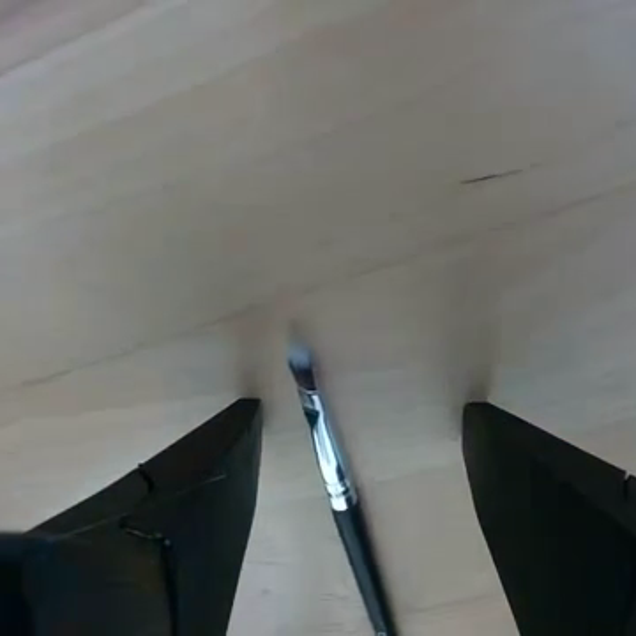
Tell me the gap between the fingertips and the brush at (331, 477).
About 13 millimetres

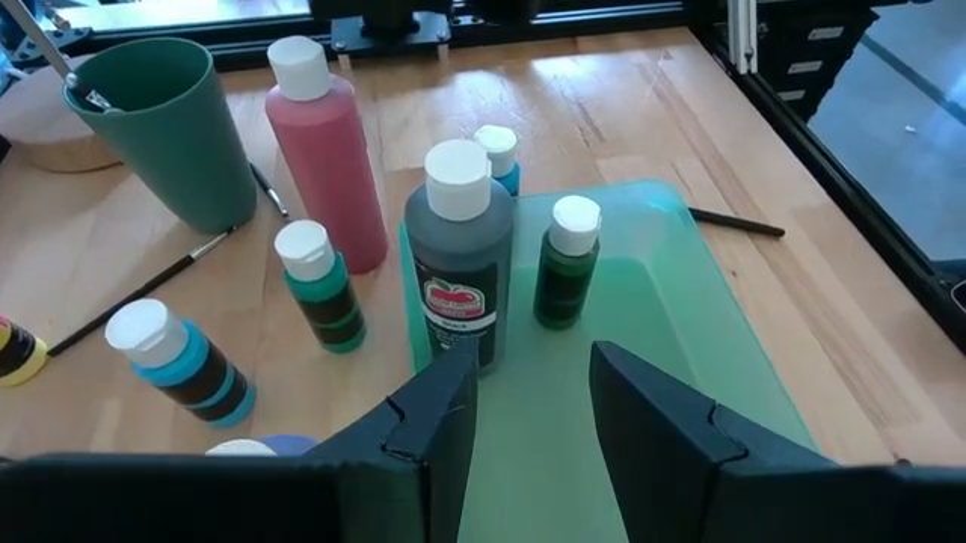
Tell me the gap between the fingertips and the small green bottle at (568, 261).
About 176 millimetres

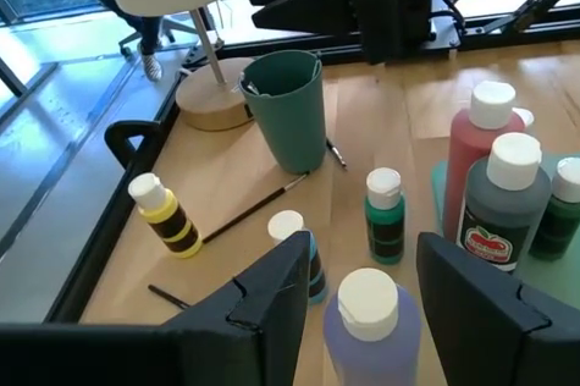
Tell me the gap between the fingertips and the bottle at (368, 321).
About 73 millimetres

